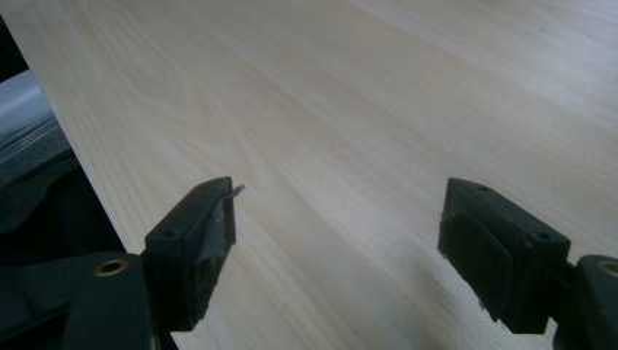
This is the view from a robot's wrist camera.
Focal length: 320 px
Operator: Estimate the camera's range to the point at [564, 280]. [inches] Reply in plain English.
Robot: Close to 2.5 inches.
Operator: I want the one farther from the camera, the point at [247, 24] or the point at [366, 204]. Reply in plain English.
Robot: The point at [247, 24] is deeper.
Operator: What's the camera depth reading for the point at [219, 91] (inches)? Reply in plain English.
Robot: That's 7.3 inches.
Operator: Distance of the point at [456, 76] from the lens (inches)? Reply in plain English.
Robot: 6.5 inches from the camera.
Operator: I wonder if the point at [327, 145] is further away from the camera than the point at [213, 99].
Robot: No
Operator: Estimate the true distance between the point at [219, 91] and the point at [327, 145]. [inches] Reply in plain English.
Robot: Roughly 3.0 inches in a straight line.
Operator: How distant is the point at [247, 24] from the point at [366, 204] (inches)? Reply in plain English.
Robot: 6.1 inches or so.
